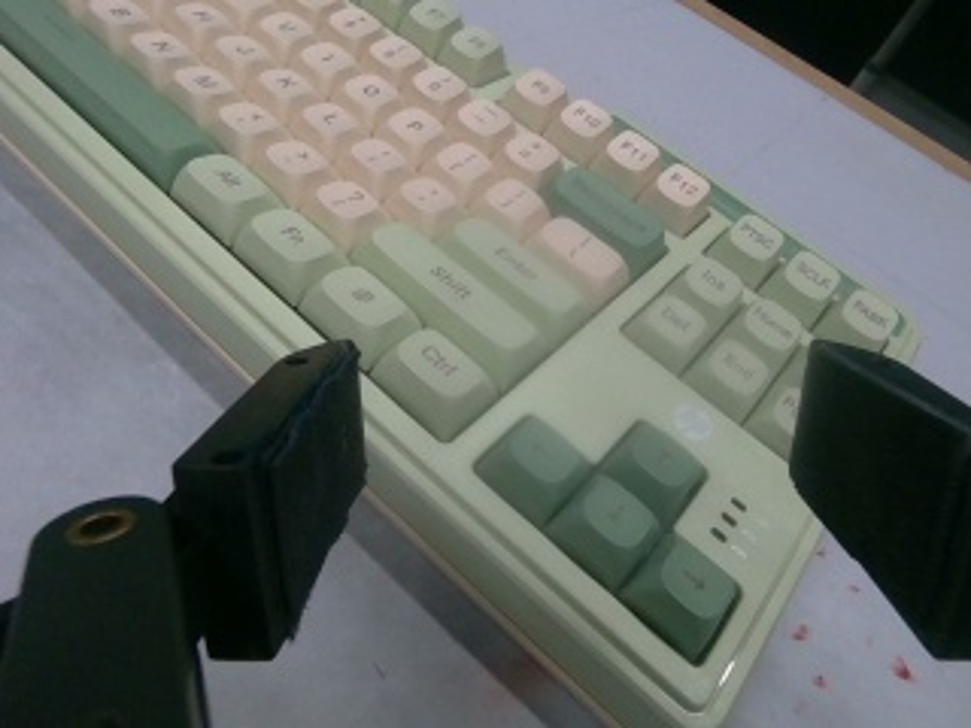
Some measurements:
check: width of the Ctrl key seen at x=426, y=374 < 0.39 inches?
Nope.
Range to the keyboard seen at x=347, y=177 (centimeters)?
17.5 centimeters or so.
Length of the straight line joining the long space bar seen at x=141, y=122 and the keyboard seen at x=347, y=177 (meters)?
About 0.050 meters, straight-line.
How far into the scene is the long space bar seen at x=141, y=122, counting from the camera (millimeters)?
It's roughly 162 millimeters from the lens.
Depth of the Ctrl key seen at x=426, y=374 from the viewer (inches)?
About 5.5 inches from the camera.
